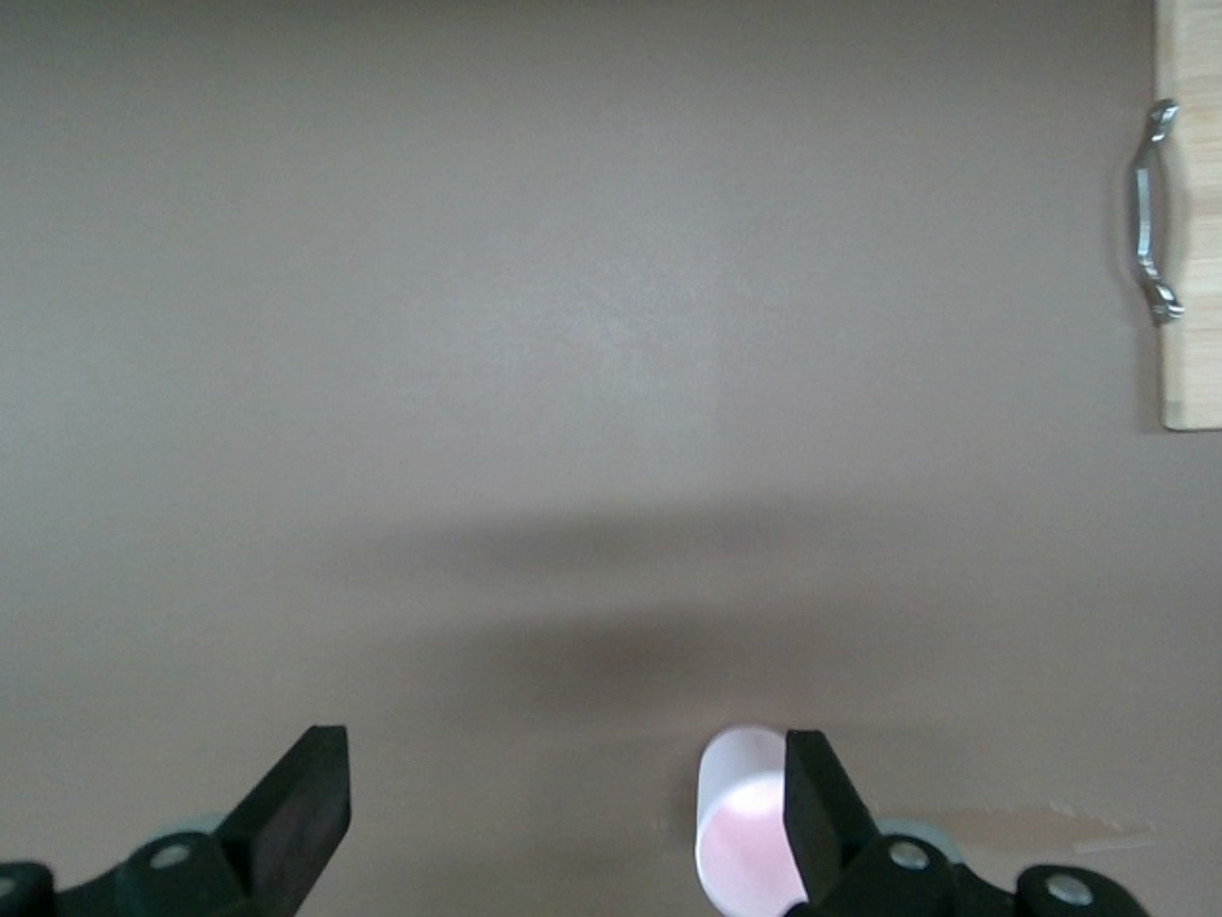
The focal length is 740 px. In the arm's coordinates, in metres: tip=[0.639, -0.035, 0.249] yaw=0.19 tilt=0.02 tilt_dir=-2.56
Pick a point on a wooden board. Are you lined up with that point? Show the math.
Wooden board: pixel (1180, 371)
Where the gripper would land: (606, 533)
Gap right in the picture ≈ 0.320 m
Gap up in the picture ≈ 0.085 m
Picture right, in the arm's axes = (cos(yaw), sin(yaw)) = (cos(0.19), sin(0.19)) = (0.982, 0.189)
Picture up, in the arm's axes = (-sin(yaw), cos(yaw)) = (-0.189, 0.982)
Move = gap right * picture right + gap up * picture up = 0.320 * (0.982, 0.189) + 0.085 * (-0.189, 0.982) = (0.298, 0.144) m
Goal = tip + move = (0.639, -0.035) + (0.298, 0.144) = (0.937, 0.109) m
Distance to move = sqrt(0.298^2 + 0.144^2) = 0.331 m
Lined up (within 0.02 m)? 0.331 >= 0.02, so no
